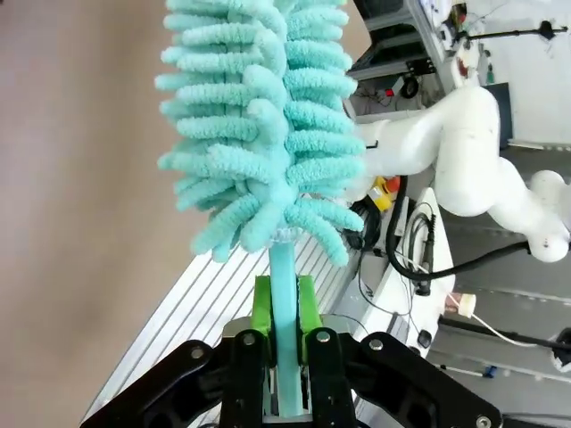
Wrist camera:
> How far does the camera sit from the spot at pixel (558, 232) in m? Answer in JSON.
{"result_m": 0.526}
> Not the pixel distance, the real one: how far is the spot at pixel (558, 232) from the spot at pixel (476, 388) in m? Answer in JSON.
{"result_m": 2.028}
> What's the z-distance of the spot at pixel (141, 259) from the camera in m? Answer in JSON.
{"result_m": 0.342}
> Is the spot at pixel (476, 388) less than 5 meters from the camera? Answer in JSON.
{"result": true}
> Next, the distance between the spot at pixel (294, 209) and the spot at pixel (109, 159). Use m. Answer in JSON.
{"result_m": 0.283}
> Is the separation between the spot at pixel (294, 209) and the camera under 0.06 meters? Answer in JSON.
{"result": false}
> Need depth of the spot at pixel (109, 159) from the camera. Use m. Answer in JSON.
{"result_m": 0.305}
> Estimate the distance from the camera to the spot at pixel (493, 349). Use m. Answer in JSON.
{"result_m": 2.019}
